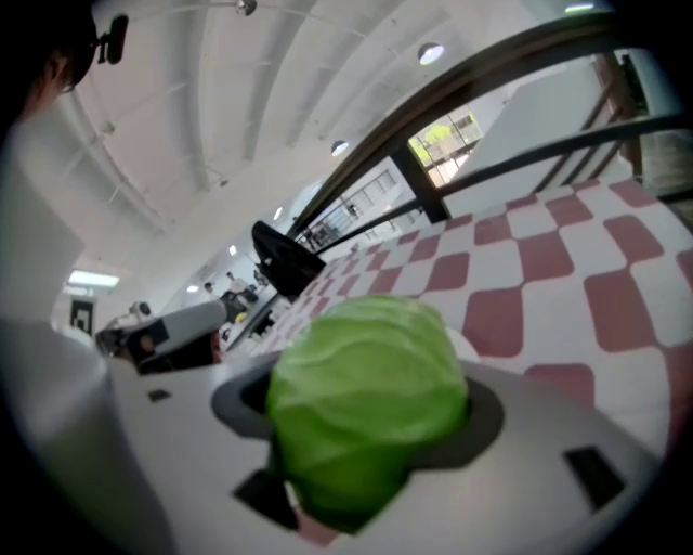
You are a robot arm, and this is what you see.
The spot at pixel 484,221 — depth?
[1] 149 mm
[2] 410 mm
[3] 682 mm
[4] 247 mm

4

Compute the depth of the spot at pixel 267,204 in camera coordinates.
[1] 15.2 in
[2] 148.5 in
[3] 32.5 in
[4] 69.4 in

2

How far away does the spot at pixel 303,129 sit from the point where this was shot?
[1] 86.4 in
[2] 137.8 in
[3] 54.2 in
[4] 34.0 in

2

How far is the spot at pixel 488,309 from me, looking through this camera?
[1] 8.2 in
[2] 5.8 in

2

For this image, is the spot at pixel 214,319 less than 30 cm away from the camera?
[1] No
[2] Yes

2

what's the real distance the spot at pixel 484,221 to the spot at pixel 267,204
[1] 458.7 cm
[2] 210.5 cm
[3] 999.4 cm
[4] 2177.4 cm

1

